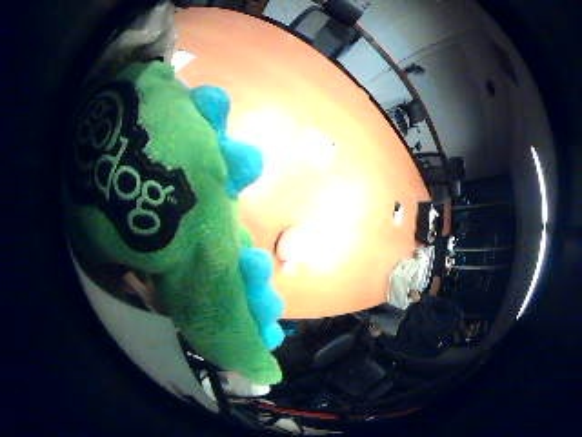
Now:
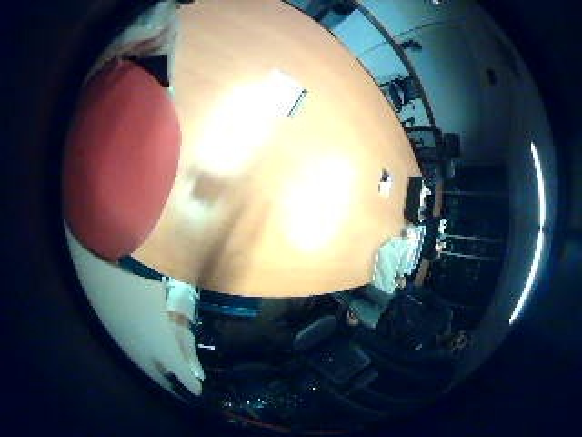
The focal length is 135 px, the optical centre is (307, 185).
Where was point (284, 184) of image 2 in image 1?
[322, 227]
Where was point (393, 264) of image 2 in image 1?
[405, 284]
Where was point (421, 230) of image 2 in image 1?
[431, 250]
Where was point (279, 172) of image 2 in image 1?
[318, 218]
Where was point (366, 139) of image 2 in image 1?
[381, 177]
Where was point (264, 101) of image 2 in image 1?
[305, 158]
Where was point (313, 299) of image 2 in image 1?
[330, 321]
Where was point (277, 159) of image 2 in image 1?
[317, 208]
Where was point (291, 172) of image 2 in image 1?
[327, 216]
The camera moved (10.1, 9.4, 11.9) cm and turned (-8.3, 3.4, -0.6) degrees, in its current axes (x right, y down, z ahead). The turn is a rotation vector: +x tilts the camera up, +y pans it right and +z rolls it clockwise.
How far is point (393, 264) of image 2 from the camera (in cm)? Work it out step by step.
In image 1: (405, 284)
Lens distortion: too large to triangulate
Estimated depth ≈ 64.1 cm
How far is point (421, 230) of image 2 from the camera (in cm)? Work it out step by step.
In image 1: (431, 250)
Lens distortion: too large to triangulate
Estimated depth ≈ 98.0 cm
